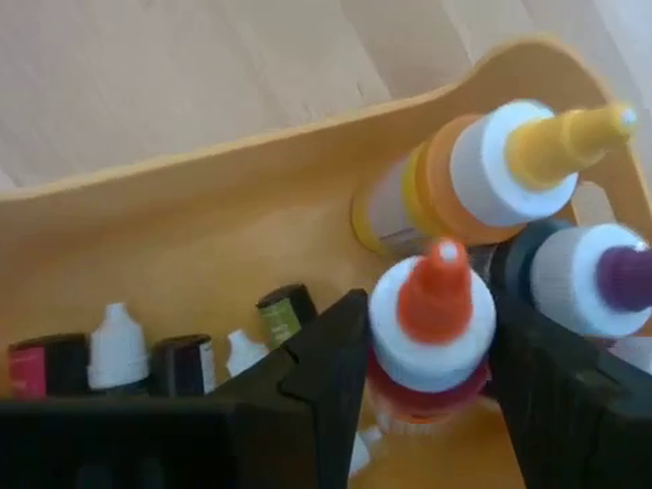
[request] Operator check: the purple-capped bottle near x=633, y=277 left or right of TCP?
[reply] right
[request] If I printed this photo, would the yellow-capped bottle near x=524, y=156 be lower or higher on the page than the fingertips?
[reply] higher
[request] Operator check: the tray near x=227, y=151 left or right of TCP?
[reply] left
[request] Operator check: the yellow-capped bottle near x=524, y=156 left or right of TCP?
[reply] right
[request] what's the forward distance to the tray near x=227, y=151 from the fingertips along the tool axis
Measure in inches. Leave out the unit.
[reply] 0.8
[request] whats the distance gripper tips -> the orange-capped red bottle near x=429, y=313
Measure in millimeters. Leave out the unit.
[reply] 32
